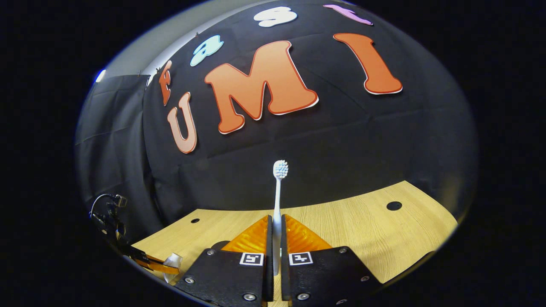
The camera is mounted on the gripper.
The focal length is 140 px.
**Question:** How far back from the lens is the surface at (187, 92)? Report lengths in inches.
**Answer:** 18.5 inches.

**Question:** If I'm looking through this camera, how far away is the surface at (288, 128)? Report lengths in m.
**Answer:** 0.404 metres.

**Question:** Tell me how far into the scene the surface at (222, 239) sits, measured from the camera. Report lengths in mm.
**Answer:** 361 millimetres.

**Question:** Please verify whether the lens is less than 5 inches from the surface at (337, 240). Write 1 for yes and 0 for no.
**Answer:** 0

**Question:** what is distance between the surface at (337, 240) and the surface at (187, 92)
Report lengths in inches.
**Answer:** 32.7 inches.

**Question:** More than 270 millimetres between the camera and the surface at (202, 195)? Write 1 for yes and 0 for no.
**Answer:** 1

